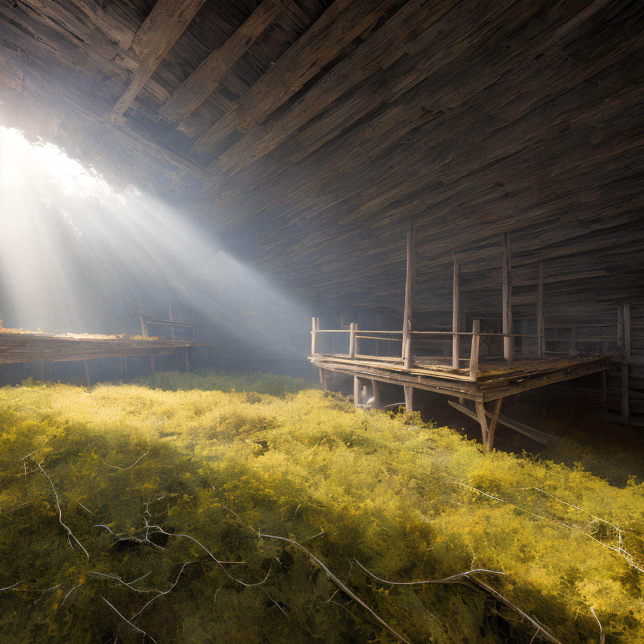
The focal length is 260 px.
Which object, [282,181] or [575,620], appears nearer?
[575,620]

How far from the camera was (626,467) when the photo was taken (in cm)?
533

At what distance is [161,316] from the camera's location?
2142 centimetres

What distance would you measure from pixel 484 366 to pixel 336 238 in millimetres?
5216

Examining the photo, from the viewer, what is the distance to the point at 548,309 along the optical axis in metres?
11.9

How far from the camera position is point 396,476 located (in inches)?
146

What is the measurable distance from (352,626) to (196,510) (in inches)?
73.8

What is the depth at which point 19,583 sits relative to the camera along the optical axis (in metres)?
2.09

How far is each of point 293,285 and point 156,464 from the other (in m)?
11.2

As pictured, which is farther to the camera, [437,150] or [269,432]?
[269,432]

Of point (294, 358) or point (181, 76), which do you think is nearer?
point (181, 76)

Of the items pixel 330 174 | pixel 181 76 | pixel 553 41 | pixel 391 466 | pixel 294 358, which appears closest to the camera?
pixel 553 41

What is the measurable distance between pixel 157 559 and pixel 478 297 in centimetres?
1277

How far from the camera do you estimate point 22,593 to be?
2.05 metres

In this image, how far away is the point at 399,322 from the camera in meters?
17.1

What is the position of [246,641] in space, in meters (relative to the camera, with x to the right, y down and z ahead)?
(-0.55, 2.33, 1.91)

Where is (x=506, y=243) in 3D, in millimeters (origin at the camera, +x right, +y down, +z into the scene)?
(4640, -1984, 6605)

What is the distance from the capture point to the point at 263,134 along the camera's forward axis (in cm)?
390

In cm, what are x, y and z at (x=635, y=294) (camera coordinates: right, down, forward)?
(1152, -100, 963)

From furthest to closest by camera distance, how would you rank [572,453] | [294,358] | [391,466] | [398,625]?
[294,358] → [572,453] → [391,466] → [398,625]

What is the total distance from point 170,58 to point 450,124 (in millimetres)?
3545

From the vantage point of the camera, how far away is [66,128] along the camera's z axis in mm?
3936

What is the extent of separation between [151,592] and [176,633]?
37 cm
